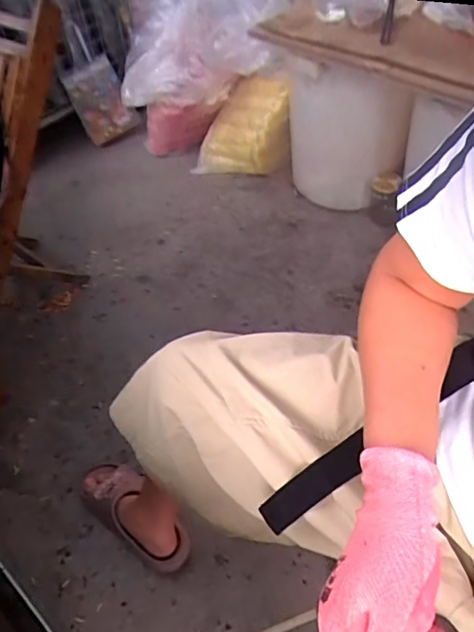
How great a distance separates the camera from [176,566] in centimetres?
83.8

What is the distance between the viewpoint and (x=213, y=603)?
81.9cm

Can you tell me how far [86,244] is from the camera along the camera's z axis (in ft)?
4.470

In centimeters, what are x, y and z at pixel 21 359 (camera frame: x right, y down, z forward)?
(-51.0, 10.4, 119.4)

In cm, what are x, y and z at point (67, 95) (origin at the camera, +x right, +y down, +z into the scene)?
(-49.3, -64.4, 147.0)

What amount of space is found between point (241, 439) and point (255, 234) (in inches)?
34.26

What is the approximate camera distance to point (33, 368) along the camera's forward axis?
1.166 metres

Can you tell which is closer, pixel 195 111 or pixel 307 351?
pixel 307 351

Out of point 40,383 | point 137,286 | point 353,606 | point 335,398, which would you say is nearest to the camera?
point 353,606

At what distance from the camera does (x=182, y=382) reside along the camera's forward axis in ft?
1.915

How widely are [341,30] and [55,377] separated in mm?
1003

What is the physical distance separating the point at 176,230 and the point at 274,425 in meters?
0.972

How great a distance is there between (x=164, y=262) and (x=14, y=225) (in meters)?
0.387

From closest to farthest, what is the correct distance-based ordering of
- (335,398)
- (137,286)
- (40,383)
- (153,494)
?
(335,398), (153,494), (40,383), (137,286)

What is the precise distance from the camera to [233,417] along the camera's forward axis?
0.544 meters

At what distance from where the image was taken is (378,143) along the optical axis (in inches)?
51.47

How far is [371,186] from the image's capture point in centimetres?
135.6

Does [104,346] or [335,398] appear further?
[104,346]

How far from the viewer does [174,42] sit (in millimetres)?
1289

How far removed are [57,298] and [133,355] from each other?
29.0 centimetres

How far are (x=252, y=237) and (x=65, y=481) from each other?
2.394 ft

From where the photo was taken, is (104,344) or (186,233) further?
(186,233)

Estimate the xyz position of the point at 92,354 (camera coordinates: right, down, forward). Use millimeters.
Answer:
(-324, 87, 1136)
